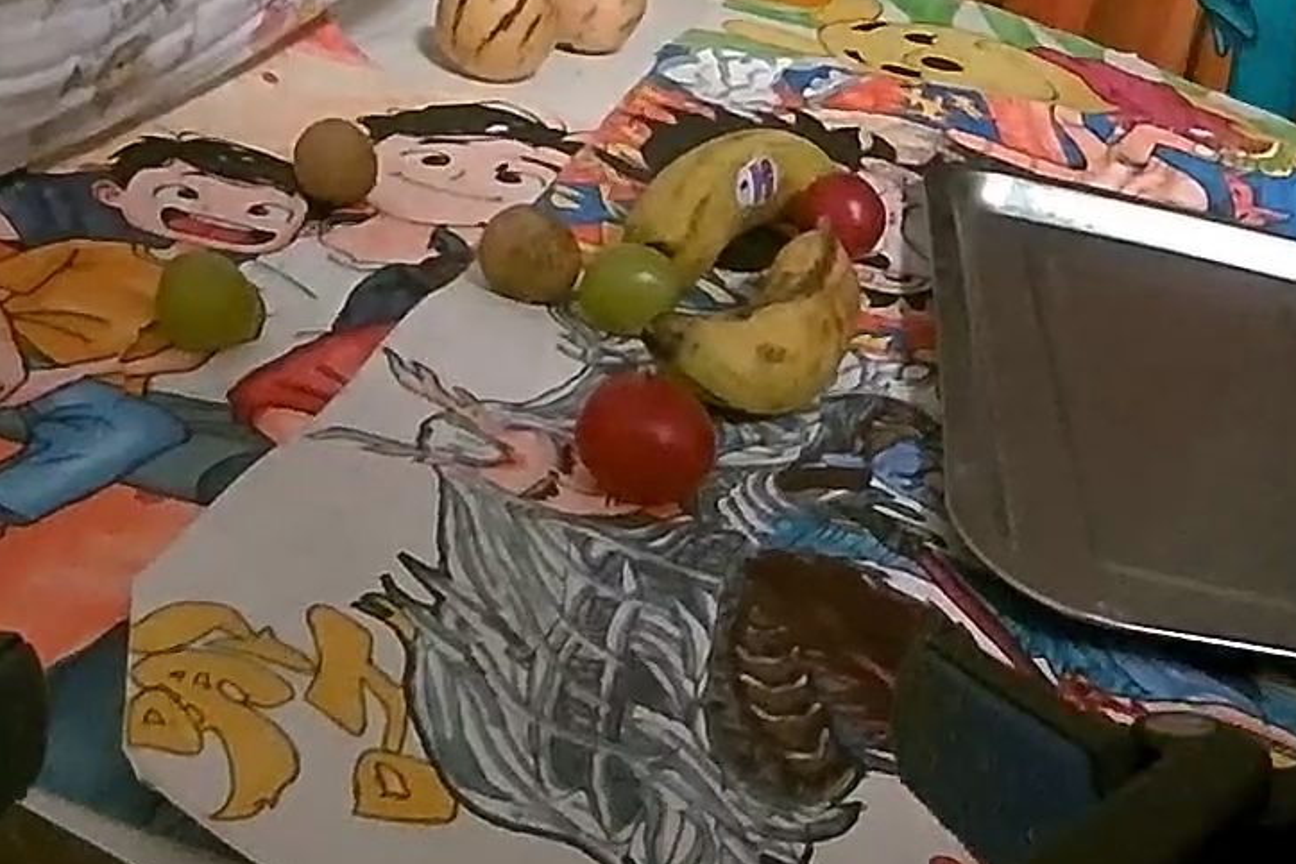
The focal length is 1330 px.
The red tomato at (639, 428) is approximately 32 millimeters in width.
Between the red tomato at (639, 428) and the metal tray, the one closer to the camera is the red tomato.
